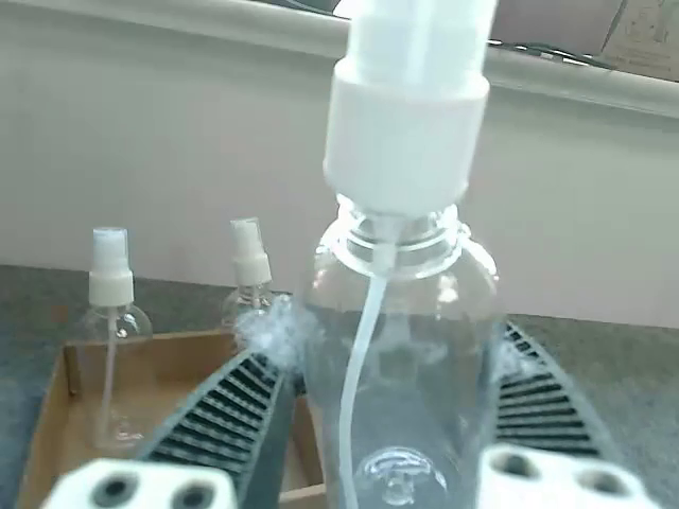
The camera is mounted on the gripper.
Input: Estimate the camera's range to point (330, 270).
Output: Maybe 0.100 m.
Input: Which object has the greater depth, the cardboard box at (42, 444) or point (50, 86)?
Output: Farther: point (50, 86)
Input: What depth would a depth sensor at the camera report for point (607, 66)?
Output: Approximately 0.424 m.
